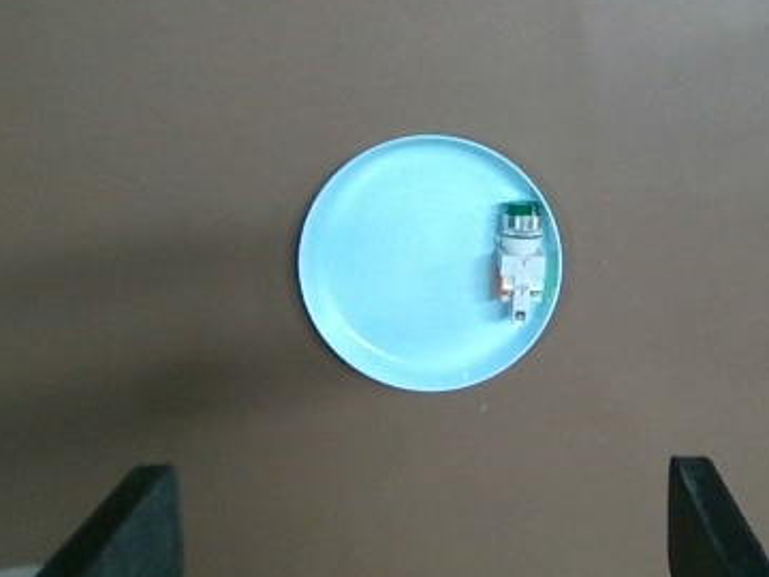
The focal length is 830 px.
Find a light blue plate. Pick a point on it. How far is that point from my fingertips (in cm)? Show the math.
Where the fingertips would meet: pixel (429, 480), depth: about 16.4 cm
Light blue plate: pixel (400, 231), depth: about 58.9 cm
Forward = object depth - fingertip depth = 58.9 - 16.4 = 42.5 cm
Right of the fingertips: about -4.7 cm
Down from the fingertips: about -1.7 cm
Distance = sqrt(forward^2 + right^2 + down^2) = sqrt(42.5^2 + (-4.7)^2 + (-1.7)^2) = 42.8 cm
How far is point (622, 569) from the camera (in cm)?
63.1
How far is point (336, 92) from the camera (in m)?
0.578
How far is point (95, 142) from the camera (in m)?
0.578
